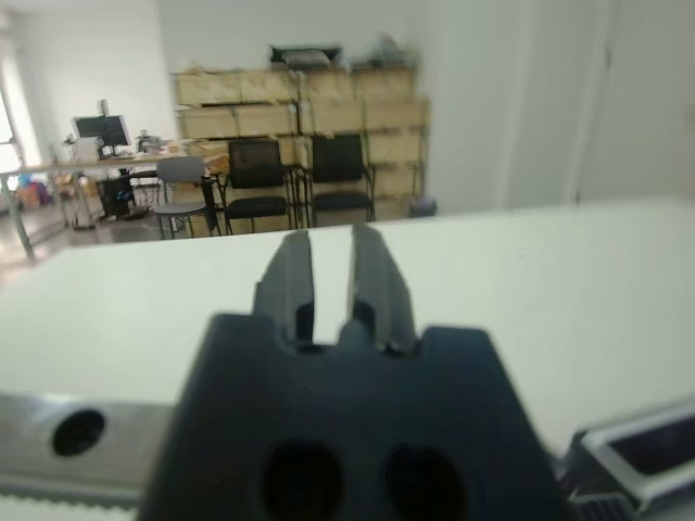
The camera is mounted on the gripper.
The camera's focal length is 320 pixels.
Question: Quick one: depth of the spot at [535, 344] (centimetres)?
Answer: Maybe 30.9 centimetres.

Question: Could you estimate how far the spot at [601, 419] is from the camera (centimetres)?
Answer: Roughly 22.6 centimetres.

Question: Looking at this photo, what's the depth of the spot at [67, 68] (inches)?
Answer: Depth: 151.4 inches.

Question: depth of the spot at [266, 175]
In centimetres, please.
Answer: Estimated at 248.8 centimetres.

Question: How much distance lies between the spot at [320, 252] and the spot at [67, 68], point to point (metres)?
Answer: I get 5.146 metres.

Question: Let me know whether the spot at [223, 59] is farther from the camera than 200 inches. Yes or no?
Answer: no

